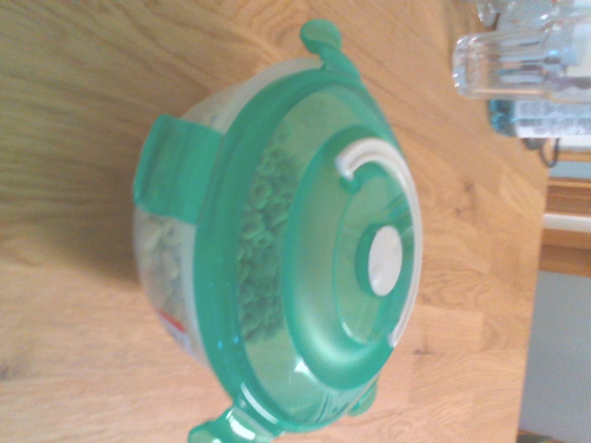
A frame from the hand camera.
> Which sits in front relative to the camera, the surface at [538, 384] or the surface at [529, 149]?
the surface at [529, 149]
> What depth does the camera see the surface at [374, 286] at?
21.8 centimeters
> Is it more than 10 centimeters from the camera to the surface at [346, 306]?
yes
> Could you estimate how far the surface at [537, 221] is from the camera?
89.1 centimeters
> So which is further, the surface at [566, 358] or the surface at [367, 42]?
the surface at [566, 358]
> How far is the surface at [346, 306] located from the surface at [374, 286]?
1.6 centimeters
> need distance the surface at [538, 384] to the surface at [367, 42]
193.3 centimeters
